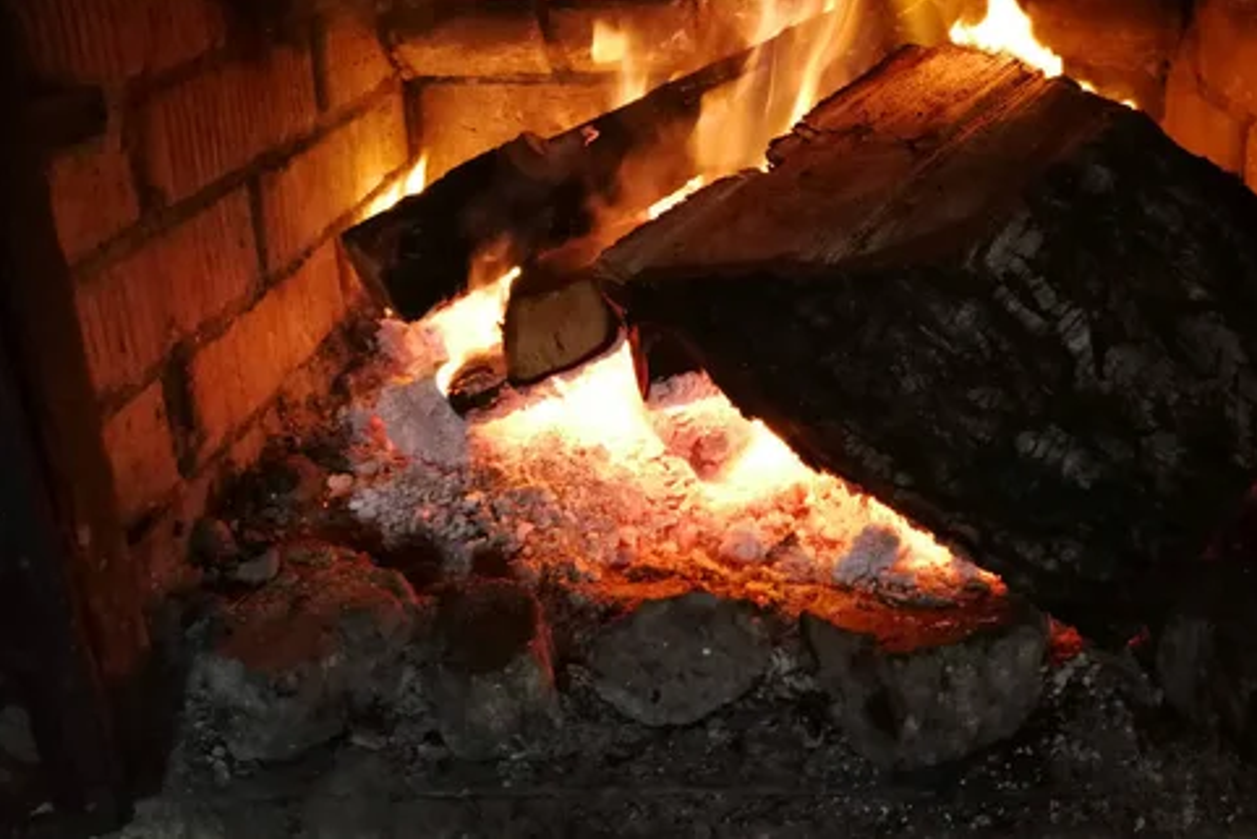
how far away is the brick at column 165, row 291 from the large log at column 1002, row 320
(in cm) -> about 50.6 cm
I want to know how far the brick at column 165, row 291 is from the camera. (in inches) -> about 43.4 in
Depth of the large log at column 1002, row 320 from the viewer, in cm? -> about 106.3 cm
